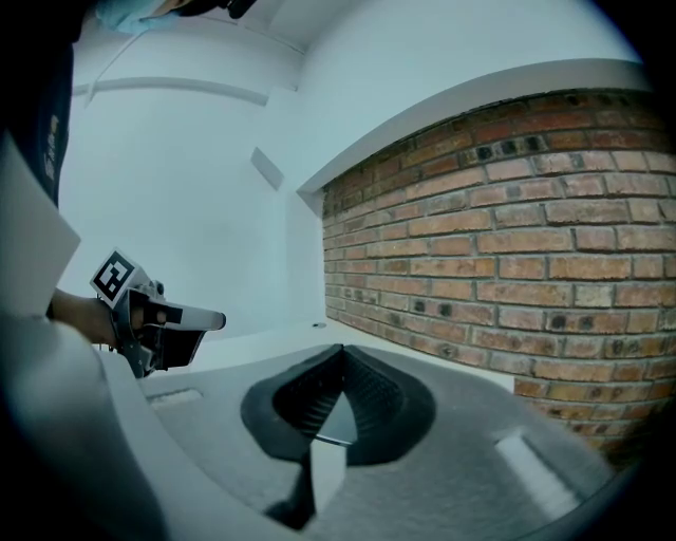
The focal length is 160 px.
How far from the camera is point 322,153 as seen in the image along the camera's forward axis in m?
0.563

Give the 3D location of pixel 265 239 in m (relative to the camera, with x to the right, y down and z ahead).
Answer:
(-0.386, -0.139, 0.767)

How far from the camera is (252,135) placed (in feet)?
2.335

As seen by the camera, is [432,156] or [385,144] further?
[385,144]

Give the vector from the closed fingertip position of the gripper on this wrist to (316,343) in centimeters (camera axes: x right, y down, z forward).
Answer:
(-8.4, 22.8, 43.7)

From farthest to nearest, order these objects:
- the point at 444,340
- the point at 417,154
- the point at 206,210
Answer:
the point at 206,210
the point at 417,154
the point at 444,340

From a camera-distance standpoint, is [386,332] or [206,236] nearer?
[386,332]

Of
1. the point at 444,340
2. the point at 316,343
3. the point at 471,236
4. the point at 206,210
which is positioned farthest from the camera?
the point at 206,210

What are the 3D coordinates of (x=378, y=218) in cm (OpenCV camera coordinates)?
(13.6, -17.7, 56.5)

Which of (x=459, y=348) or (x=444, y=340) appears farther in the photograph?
(x=444, y=340)

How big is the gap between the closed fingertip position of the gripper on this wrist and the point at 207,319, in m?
0.172

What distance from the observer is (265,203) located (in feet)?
2.511

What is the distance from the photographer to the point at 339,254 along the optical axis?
74.0 cm

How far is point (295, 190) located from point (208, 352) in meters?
0.802

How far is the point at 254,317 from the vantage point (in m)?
0.710

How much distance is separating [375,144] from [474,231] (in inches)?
15.69

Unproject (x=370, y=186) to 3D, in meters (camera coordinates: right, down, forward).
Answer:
(0.113, -0.314, 0.587)

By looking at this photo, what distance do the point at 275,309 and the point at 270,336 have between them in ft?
0.611

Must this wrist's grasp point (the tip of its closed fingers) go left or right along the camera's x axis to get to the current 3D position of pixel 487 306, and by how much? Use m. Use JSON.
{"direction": "right", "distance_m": 0.365}

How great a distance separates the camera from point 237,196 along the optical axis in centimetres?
68.9

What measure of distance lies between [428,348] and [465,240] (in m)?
0.329

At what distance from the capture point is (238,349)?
481mm

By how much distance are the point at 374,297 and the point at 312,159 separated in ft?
2.102

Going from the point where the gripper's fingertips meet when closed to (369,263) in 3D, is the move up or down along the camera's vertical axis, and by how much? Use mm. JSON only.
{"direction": "up", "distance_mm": 64}

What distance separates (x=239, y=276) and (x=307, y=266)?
13.36 inches

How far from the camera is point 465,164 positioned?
0.325 meters

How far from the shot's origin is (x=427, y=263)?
0.434 metres
